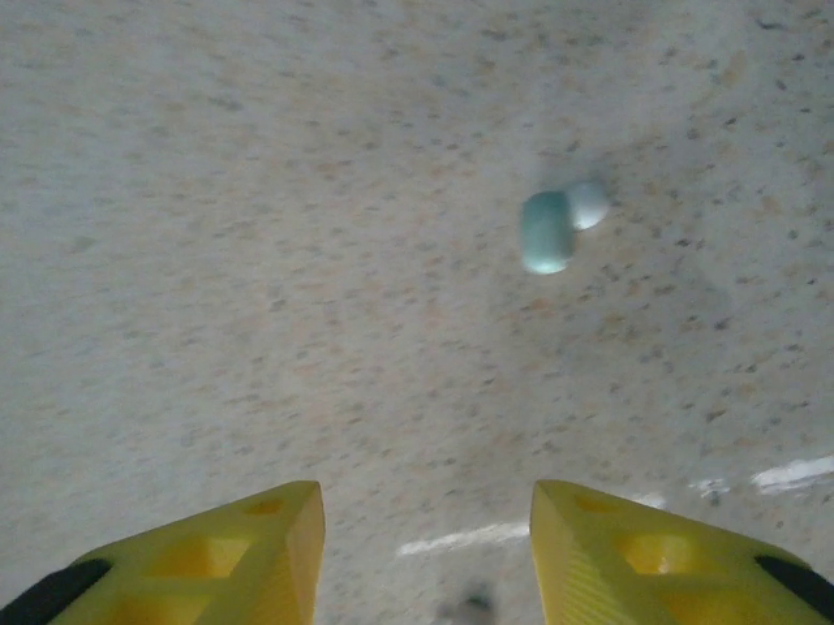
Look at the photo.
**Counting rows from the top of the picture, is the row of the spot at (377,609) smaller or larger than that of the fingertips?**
Larger.

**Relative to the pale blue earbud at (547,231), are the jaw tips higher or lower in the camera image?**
Lower.

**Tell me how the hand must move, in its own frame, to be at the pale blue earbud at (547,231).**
Right: 3.3 centimetres, then up: 3.2 centimetres, then forward: 6.5 centimetres.

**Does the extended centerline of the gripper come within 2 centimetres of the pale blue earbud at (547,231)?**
No.

